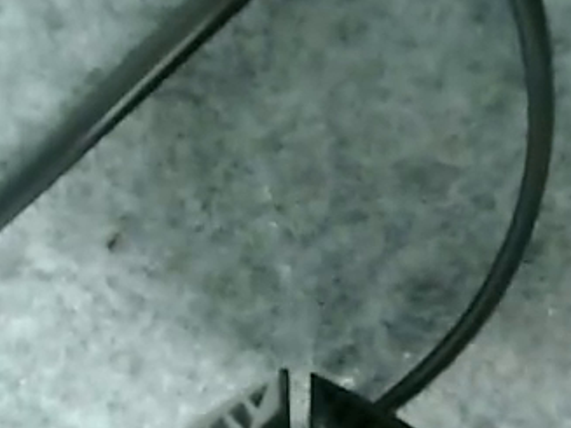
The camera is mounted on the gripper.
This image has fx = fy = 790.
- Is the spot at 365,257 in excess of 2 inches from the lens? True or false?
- true
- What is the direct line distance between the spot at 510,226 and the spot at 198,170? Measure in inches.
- 1.9 inches
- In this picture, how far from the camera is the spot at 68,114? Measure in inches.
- 5.0 inches
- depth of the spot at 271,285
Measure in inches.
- 5.0 inches
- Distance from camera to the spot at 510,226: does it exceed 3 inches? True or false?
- true
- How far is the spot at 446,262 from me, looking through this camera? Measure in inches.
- 4.7 inches
